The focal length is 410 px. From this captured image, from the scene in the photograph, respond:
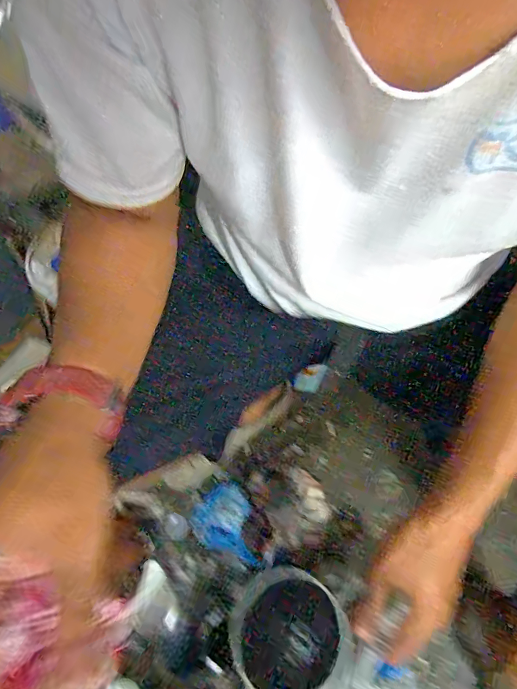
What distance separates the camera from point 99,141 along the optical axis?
28.4 centimetres

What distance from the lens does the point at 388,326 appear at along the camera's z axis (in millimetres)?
400

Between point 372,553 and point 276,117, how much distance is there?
0.654 meters

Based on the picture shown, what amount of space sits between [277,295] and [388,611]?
504 millimetres

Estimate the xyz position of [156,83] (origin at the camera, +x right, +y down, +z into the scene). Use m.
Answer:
(-0.062, -0.160, 0.249)

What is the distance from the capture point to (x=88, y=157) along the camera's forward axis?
0.298 meters

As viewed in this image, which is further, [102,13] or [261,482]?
[261,482]

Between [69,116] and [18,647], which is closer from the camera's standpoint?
[18,647]

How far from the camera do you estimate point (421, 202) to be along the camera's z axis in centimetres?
27.8

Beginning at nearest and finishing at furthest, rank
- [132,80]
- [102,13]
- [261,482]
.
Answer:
[102,13] < [132,80] < [261,482]

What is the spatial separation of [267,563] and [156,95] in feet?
2.216

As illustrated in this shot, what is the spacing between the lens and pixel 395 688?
634mm

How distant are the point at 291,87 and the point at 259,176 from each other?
0.067 metres

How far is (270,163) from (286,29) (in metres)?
0.078

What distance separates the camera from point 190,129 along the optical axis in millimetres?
274

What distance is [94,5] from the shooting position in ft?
0.694

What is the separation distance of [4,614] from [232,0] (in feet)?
1.016

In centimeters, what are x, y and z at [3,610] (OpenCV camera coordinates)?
(-11.5, 11.9, 18.3)

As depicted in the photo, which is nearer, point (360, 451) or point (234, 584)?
point (234, 584)

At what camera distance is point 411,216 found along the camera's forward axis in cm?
28.9

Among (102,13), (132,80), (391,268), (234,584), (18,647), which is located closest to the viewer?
(18,647)

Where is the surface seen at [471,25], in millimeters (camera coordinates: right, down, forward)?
(101, -152, 194)

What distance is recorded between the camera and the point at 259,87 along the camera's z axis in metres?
0.236
